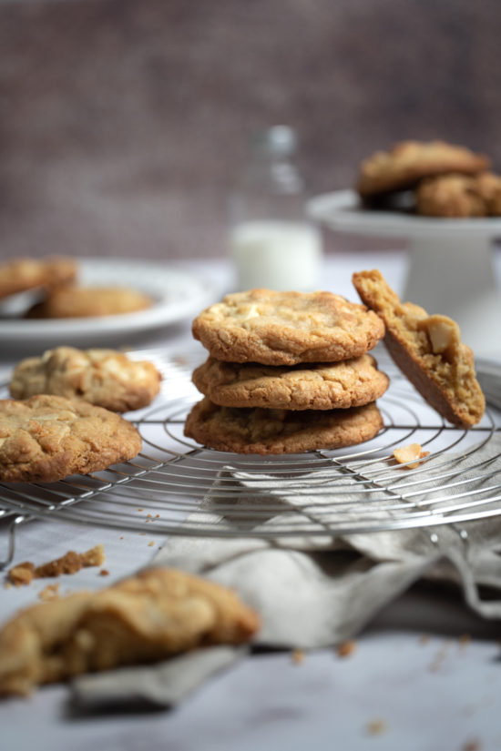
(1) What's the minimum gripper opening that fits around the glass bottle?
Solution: 61 millimetres.
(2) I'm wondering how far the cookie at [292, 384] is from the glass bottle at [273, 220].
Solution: 478 millimetres.
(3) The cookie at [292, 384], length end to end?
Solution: 87 millimetres.
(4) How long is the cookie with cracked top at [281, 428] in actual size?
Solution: 91 millimetres.
